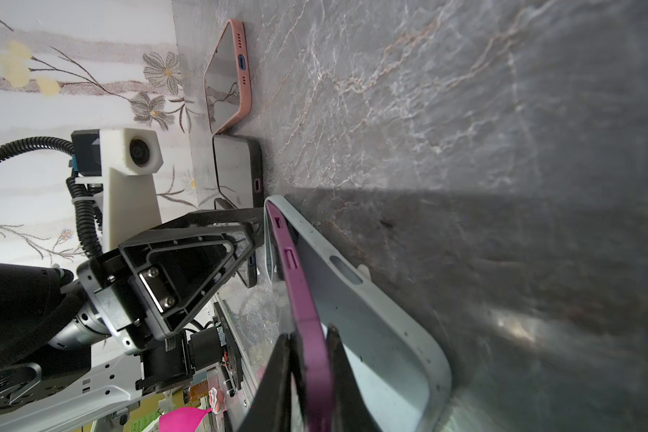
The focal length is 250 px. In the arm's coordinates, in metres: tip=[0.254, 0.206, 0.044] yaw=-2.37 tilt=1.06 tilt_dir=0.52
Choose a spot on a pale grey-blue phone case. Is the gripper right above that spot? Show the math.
Pale grey-blue phone case: pixel (386, 330)
Going straight down, the gripper lands at: (378, 315)
Offset right in the picture ≈ 0.015 m
Offset up in the picture ≈ 0.007 m (as if seen from straight overhead; perspective puts the point's pixel below the landing spot)
Picture right, in the arm's axes = (cos(yaw), sin(yaw)) = (cos(-2.37), sin(-2.37)) = (-0.717, -0.697)
Picture up, in the arm's axes = (-sin(yaw), cos(yaw)) = (0.697, -0.717)
Move = offset right × picture right + offset up × picture up = 0.015 × (-0.717, -0.697) + 0.007 × (0.697, -0.717) = (-0.006, -0.015) m
Goal = tip + move = (0.254, 0.206) + (-0.006, -0.015) = (0.248, 0.191) m
Length of the move = √((-0.006)² + (-0.015)²) = 0.016 m
Lined up (within 0.02 m)? 0.016 < 0.02, so yes
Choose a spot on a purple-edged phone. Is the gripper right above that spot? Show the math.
Purple-edged phone: pixel (302, 286)
Going straight down, the gripper lands at: (378, 315)
Offset right in the picture ≈ -0.002 m
Offset up in the picture ≈ 0.024 m
Picture right, in the arm's axes = (cos(yaw), sin(yaw)) = (cos(-2.37), sin(-2.37)) = (-0.717, -0.697)
Picture up, in the arm's axes = (-sin(yaw), cos(yaw)) = (0.697, -0.717)
Move = offset right × picture right + offset up × picture up = -0.002 × (-0.717, -0.697) + 0.024 × (0.697, -0.717) = (0.018, -0.016) m
Goal = tip + move = (0.254, 0.206) + (0.018, -0.016) = (0.272, 0.190) m
Length of the move = √(0.018² + (-0.016)²) = 0.024 m
Lined up (within 0.02 m)? 0.024 ≥ 0.02, so no
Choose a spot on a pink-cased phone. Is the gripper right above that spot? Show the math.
Pink-cased phone: pixel (229, 75)
Going straight down, the gripper lands at: (378, 315)
Offset right in the picture ≈ -0.186 m
Offset up in the picture ≈ 0.130 m
Picture right, in the arm's axes = (cos(yaw), sin(yaw)) = (cos(-2.37), sin(-2.37)) = (-0.717, -0.697)
Picture up, in the arm's axes = (-sin(yaw), cos(yaw)) = (0.697, -0.717)
Move = offset right × picture right + offset up × picture up = -0.186 × (-0.717, -0.697) + 0.130 × (0.697, -0.717) = (0.224, 0.036) m
Goal = tip + move = (0.254, 0.206) + (0.224, 0.036) = (0.478, 0.242) m
Length of the move = √(0.224² + 0.036²) = 0.227 m
Lined up (within 0.02 m)? 0.227 ≥ 0.02, so no
